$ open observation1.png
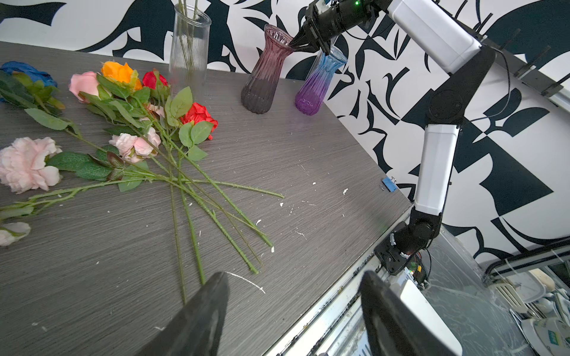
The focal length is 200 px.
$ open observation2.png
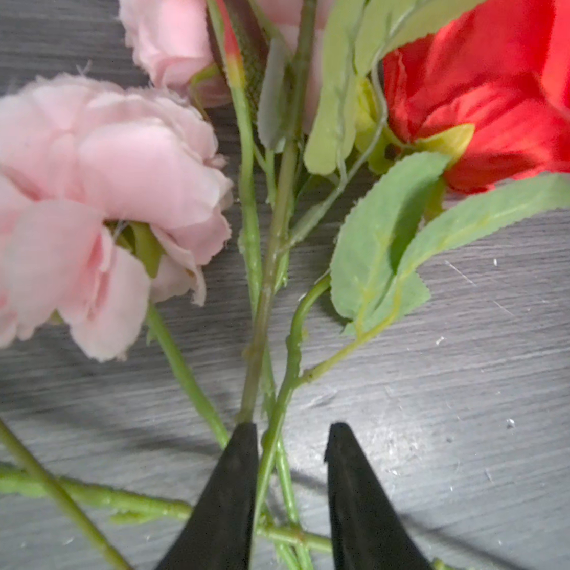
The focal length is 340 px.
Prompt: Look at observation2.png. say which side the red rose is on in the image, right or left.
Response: right

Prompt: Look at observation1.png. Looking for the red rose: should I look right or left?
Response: left

